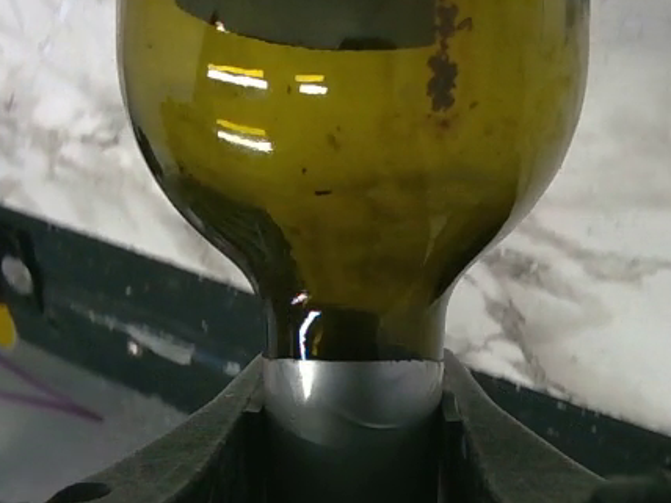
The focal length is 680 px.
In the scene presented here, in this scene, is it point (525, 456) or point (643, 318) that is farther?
point (643, 318)

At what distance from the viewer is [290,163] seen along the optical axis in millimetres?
86

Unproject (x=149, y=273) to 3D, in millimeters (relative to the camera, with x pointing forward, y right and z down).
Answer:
(417, -111, 13)

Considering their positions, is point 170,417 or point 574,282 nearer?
point 574,282

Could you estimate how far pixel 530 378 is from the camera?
30.3 cm

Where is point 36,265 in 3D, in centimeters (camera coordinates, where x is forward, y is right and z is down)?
(47.9, -20.3, 1.0)

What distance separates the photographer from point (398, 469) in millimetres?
98

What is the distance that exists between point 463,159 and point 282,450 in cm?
5.0

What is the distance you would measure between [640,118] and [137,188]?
265mm

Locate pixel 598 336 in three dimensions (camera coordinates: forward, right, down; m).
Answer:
(0.274, 0.109, 0.035)

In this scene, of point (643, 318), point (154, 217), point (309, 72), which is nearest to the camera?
point (309, 72)

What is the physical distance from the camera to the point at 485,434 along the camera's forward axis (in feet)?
0.29

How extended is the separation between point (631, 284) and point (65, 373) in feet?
1.43

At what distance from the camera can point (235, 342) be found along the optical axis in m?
0.41

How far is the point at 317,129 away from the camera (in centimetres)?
8.3

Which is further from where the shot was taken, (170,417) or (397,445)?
(170,417)

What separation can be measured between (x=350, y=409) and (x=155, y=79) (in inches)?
2.06

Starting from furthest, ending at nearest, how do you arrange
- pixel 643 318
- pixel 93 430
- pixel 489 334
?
pixel 93 430
pixel 489 334
pixel 643 318

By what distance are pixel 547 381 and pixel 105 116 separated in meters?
0.26

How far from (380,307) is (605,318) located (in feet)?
0.66

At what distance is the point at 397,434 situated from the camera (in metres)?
0.10

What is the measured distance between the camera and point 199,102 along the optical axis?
8.8 centimetres

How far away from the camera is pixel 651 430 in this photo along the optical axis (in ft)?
0.93
